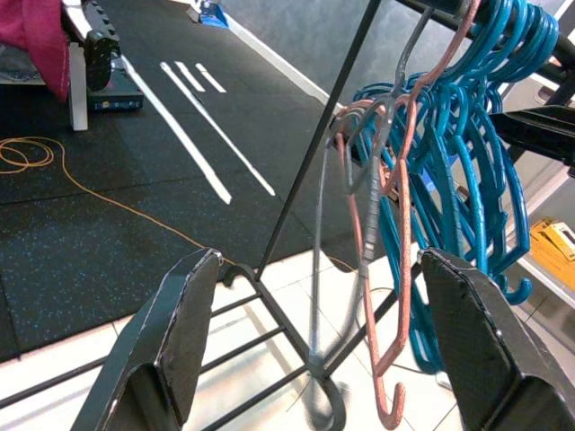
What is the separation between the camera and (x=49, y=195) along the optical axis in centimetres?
104.8

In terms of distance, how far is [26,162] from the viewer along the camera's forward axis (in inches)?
43.01

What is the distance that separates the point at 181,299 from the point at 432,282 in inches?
2.62

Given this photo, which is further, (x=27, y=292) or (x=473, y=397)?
(x=27, y=292)

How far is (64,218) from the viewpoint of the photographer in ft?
3.326

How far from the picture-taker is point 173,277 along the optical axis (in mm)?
89

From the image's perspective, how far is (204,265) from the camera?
3.72 inches

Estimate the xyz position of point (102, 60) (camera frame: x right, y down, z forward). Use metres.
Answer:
(-0.490, -0.410, 0.961)

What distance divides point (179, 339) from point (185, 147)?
4.623ft

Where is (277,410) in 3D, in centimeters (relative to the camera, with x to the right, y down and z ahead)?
(-2.6, 45.8, 85.2)

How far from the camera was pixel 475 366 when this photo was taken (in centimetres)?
7.7

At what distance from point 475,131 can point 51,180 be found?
1.170 metres

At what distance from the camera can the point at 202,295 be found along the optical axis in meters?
0.091

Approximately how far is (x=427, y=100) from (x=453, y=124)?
2.8 centimetres

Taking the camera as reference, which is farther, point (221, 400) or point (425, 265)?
point (221, 400)

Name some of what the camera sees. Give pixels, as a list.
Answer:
- pink hanger [404,226]
- grey hanger [315,269]

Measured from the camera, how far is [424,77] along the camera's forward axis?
0.249m

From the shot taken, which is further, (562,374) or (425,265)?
(425,265)
